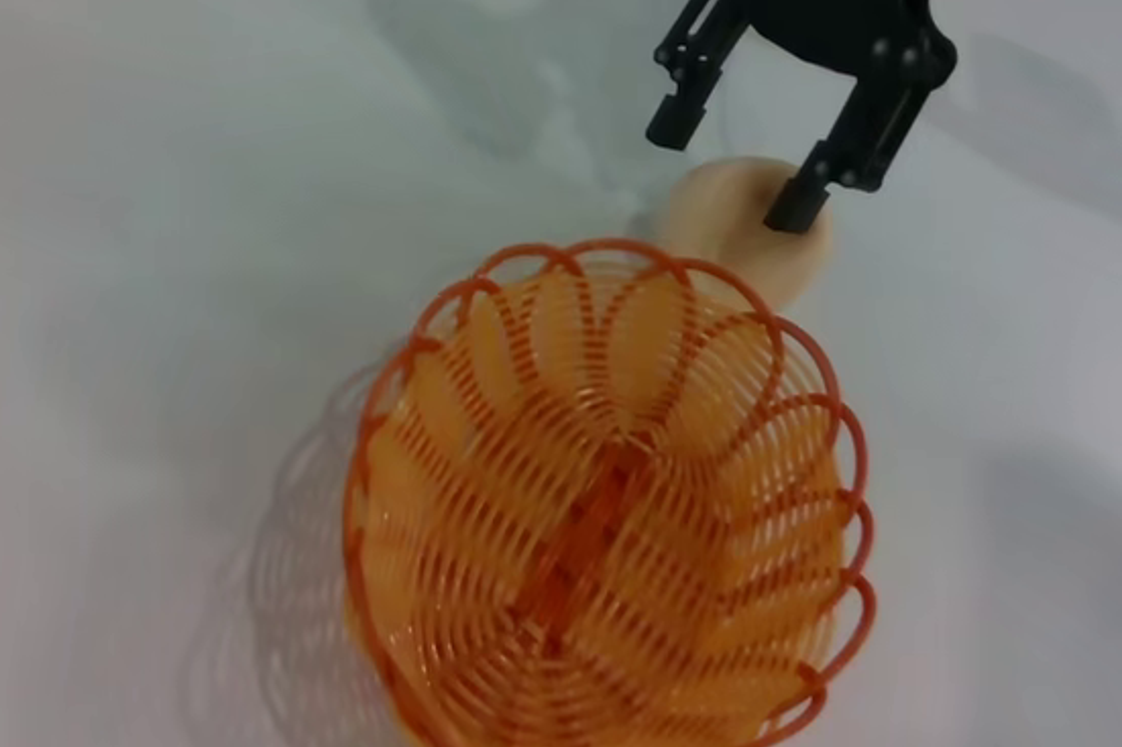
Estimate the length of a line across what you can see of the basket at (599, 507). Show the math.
True size ≈ 13.8 cm
Opposite edges: (347, 495), (862, 495)
Size in pixels = 862 - 347 = 515 px
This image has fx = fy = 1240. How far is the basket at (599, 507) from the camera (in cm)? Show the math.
Distance from the camera = focal length · true size / size in pixels = 1240 · 13.8 / 515 = 33.2 cm
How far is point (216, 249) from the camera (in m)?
0.393
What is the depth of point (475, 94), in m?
0.486
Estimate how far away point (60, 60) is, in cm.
42.9
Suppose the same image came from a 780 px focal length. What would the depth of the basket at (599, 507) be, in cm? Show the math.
Distance from the camera = focal length · true size / size in pixels = 780 · 13.8 / 515 = 20.9 cm
